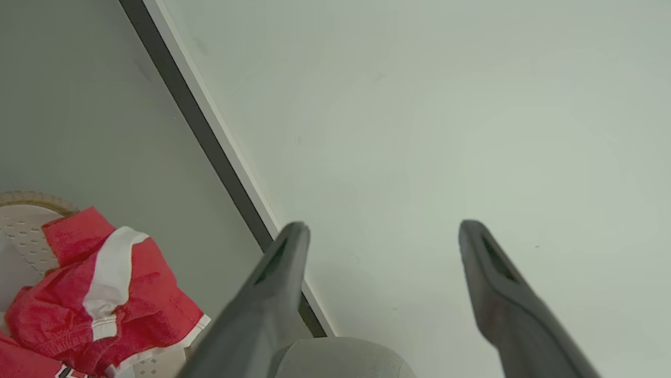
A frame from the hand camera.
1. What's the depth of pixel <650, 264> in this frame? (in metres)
0.688 metres
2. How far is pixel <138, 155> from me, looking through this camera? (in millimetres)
627 millimetres
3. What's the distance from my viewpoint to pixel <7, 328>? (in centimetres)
34.3 centimetres
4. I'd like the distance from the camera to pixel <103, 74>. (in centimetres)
59.5 centimetres
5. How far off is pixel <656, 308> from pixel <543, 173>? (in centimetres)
46.5 centimetres
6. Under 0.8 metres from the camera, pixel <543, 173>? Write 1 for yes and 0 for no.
1
